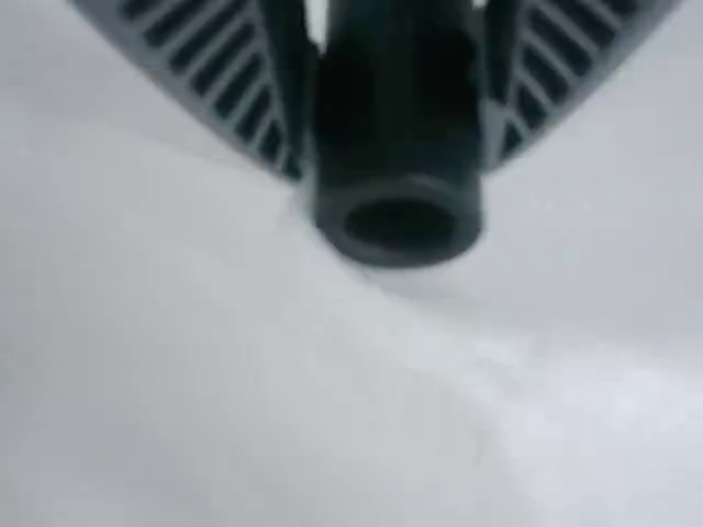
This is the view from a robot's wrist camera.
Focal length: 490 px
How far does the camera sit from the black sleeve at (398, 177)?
74 mm
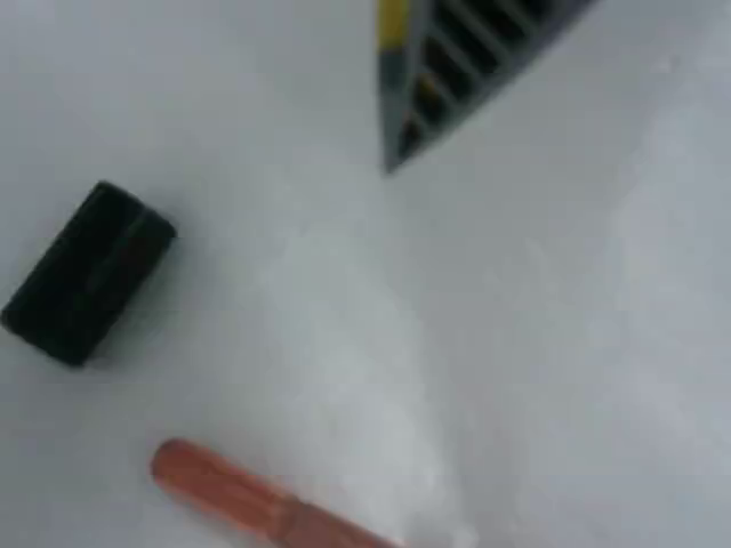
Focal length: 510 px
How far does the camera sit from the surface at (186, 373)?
204 mm
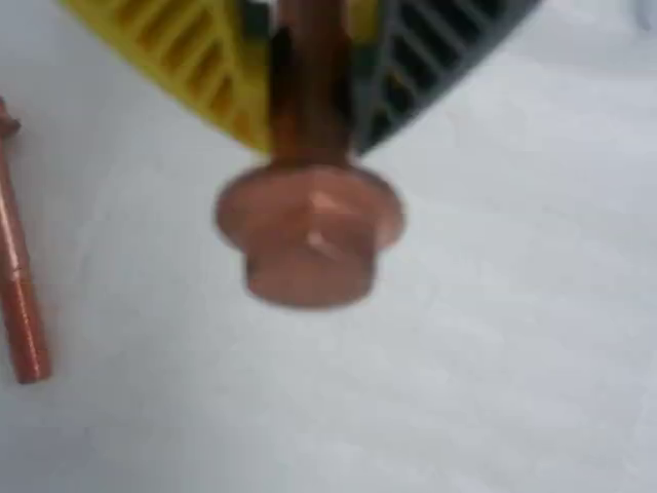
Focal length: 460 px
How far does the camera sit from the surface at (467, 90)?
260 mm
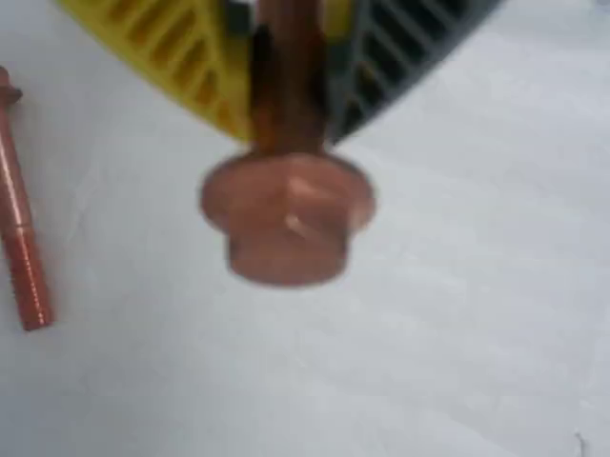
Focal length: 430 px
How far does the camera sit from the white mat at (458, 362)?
244 mm
